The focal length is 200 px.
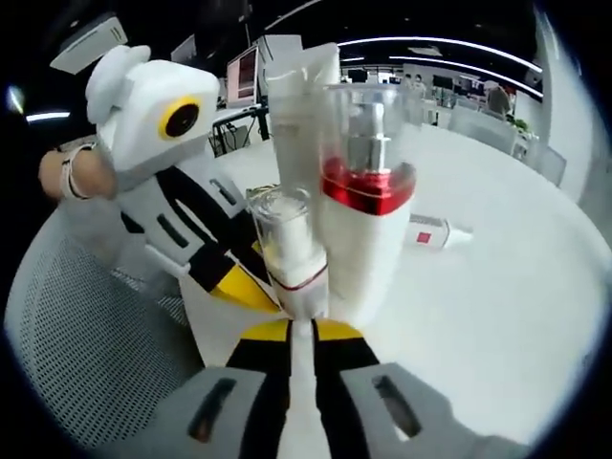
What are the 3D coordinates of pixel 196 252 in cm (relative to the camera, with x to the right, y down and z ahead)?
(-6.2, 1.4, 10.5)

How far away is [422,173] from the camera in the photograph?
35.1 cm

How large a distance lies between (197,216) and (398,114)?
0.148m

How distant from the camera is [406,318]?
14.6 cm

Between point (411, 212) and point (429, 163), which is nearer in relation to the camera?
point (411, 212)

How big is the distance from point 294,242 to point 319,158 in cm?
4.2

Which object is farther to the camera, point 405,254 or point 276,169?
point 276,169

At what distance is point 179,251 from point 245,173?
0.368 meters

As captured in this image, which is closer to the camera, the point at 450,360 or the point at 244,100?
the point at 450,360

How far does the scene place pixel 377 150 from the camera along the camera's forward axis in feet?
0.229

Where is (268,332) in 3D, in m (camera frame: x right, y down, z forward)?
(-0.017, 0.050, 0.087)

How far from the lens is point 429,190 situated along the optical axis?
29.8 centimetres

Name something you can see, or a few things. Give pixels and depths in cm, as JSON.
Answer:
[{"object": "small tube", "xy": [432, 232], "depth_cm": 19.0}, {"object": "pump bottle", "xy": [365, 206], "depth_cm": 7.4}]

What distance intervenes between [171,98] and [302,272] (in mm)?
108

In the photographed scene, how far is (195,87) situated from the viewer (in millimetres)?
73

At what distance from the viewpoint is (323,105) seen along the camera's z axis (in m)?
0.079

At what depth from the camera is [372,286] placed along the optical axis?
4.17 inches

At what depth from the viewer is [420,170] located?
0.362m
